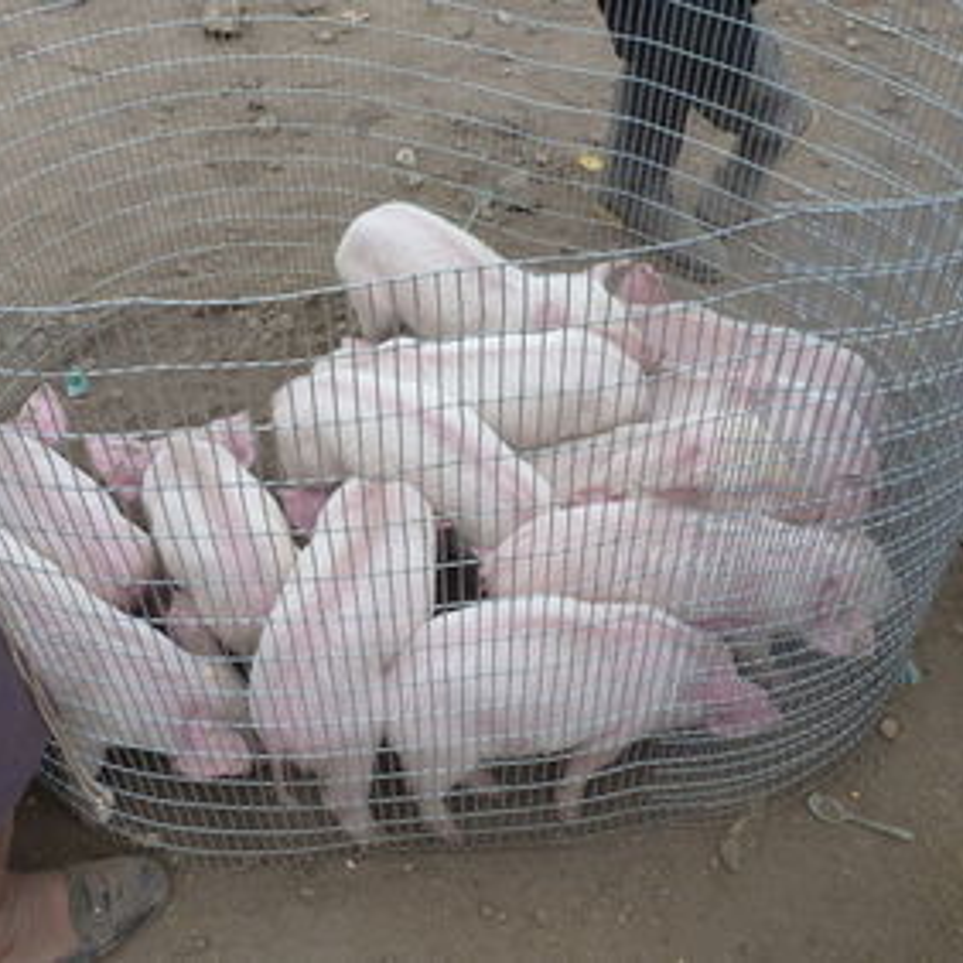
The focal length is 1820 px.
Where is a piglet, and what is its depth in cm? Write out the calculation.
Pixel: (705, 571)
Edges: (483, 554), (892, 595)
Size in pixels = √((892 - 483)² + (595 - 554)²) = 411 px
True size ≈ 46.0 cm
Depth = focal length · true size / size in pixels = 1820 · 46.0 / 411 = 203.7 cm
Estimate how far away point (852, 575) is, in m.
2.060
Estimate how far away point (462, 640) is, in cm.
202.4
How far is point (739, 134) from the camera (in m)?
2.696
